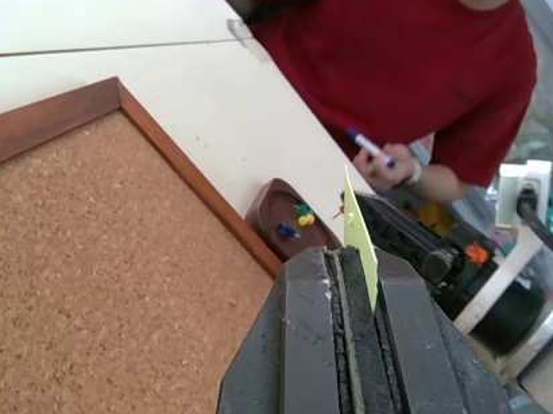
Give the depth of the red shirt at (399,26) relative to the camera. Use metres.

0.834 metres.

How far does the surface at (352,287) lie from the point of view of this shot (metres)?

0.079 metres.

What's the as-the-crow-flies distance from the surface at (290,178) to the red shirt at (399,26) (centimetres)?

46.4 centimetres.

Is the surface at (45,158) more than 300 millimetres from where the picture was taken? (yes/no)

No.

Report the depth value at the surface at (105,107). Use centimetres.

28.6 centimetres.

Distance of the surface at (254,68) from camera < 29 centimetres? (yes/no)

No.

